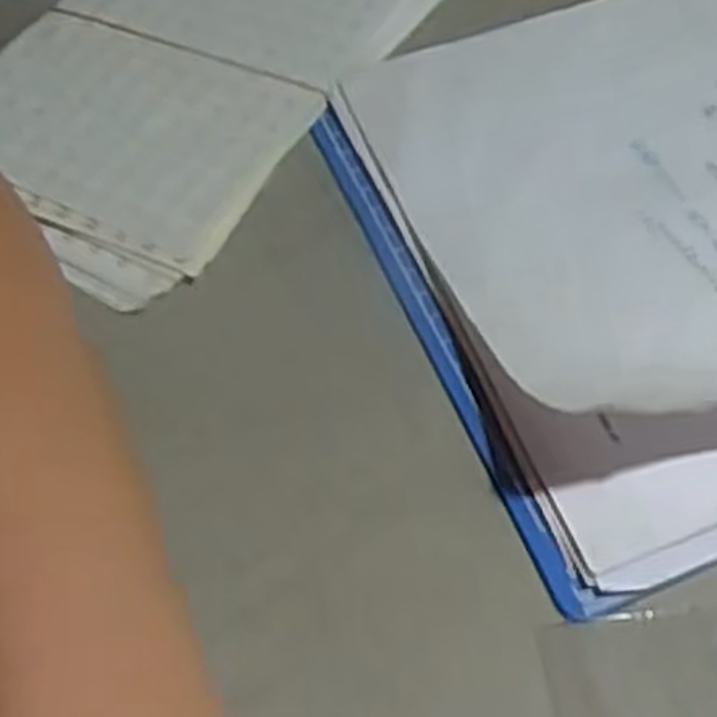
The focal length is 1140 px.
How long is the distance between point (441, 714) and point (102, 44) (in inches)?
11.77

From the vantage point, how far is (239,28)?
0.459m

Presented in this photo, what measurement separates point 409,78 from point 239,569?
7.94 inches

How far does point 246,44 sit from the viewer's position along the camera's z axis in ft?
1.480

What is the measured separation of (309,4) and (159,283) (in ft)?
0.488

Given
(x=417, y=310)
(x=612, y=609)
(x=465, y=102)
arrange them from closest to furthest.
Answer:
(x=612, y=609) < (x=417, y=310) < (x=465, y=102)

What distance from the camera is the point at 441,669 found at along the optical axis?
0.306 meters

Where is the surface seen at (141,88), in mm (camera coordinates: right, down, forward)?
(-83, -104, 442)

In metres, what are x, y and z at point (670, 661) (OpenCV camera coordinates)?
(0.081, 0.079, 0.297)

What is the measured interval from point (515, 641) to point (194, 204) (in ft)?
0.597

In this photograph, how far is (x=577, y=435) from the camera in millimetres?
328

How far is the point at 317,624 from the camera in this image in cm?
31.9

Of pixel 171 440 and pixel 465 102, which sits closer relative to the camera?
pixel 171 440

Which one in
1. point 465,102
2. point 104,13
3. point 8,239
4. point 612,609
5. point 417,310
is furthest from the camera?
point 104,13

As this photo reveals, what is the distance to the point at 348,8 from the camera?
0.457 m

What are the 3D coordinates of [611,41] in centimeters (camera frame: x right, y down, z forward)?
(9.8, -12.3, 43.2)

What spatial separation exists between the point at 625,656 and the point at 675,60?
23.0cm

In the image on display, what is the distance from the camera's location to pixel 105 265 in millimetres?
397

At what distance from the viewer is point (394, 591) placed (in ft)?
1.054

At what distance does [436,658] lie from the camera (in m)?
0.308

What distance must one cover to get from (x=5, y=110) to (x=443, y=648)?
27.0 cm

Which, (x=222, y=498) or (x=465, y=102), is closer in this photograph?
(x=222, y=498)
